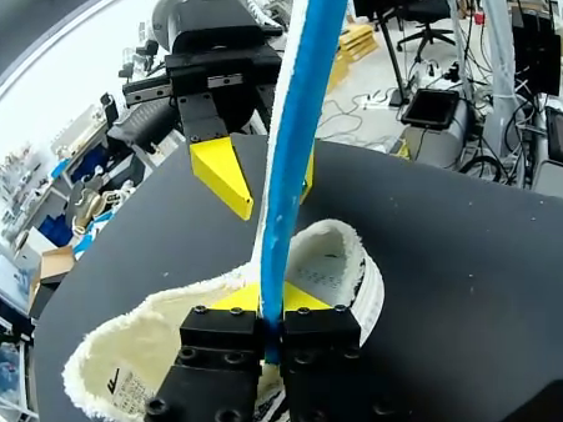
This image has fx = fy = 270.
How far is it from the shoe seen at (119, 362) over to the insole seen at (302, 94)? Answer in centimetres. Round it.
13 cm
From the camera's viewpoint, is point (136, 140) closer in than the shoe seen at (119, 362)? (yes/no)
No
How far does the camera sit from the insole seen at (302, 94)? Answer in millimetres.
48 mm
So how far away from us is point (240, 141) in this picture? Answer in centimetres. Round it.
41 cm
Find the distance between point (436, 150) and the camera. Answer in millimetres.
853 mm
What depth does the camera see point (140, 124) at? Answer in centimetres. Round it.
100 cm
